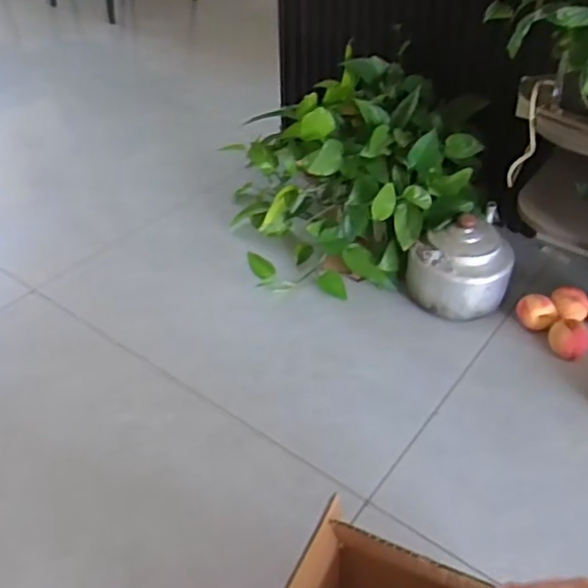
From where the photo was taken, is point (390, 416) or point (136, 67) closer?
point (390, 416)

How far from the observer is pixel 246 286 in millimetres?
1349

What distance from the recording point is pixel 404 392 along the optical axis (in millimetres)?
1132

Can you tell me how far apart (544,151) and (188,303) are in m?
0.782

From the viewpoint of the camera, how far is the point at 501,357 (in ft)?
3.883

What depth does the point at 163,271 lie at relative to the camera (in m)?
1.406

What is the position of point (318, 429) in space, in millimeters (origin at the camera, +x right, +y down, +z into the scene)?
(41, 218, 1085)

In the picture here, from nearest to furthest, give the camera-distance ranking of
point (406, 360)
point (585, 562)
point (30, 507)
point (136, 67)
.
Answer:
point (585, 562), point (30, 507), point (406, 360), point (136, 67)

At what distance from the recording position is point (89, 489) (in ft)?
3.375

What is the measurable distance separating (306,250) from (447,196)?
33.7cm

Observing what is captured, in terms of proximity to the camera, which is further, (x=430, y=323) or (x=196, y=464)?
(x=430, y=323)

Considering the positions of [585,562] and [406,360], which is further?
[406,360]

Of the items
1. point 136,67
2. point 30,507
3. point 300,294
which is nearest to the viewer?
point 30,507

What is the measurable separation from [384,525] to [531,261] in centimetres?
73.7

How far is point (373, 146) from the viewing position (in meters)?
1.246

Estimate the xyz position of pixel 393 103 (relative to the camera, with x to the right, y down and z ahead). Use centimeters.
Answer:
(21.2, -40.4, 137.4)

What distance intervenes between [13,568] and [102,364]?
0.372 m

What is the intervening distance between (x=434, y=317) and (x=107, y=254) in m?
0.708

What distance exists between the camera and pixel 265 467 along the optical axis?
3.388ft

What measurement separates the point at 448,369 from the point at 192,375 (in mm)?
453

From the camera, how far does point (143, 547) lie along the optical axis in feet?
3.133

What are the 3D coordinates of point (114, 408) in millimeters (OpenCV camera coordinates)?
(-298, 191, 1143)

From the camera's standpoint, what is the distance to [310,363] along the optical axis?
118.2 cm
